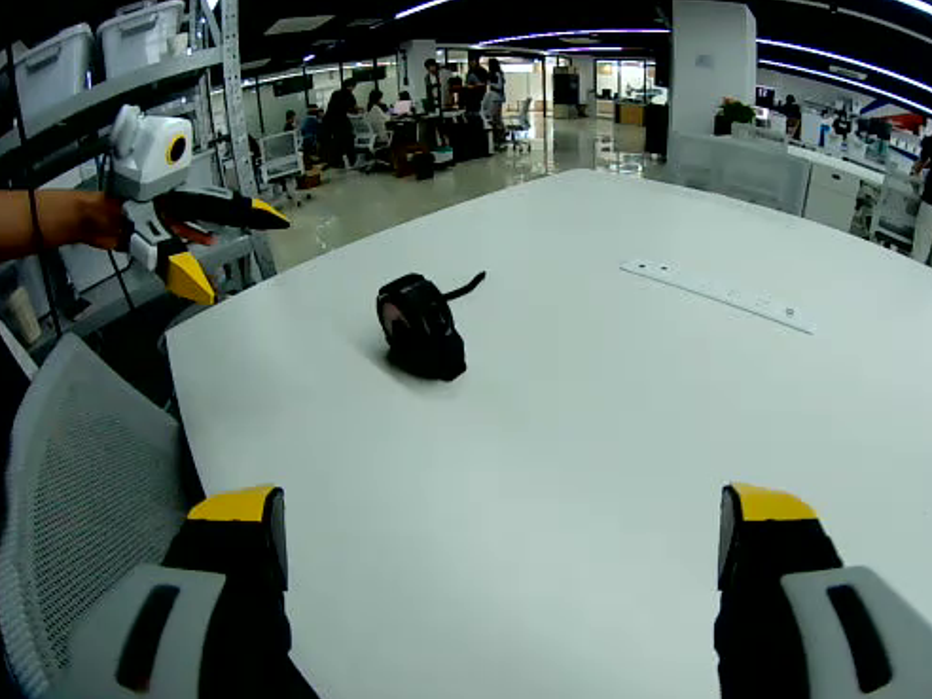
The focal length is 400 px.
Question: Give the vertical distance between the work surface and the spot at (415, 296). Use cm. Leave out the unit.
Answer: 7.9

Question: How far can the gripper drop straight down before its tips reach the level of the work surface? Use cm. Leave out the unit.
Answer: 13.6

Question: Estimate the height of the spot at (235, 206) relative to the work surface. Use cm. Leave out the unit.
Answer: 18.8

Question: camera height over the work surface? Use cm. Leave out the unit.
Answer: 25.3

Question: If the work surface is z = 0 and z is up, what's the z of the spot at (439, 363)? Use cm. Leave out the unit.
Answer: 1.9

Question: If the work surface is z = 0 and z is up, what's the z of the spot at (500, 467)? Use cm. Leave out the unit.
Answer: 0.0

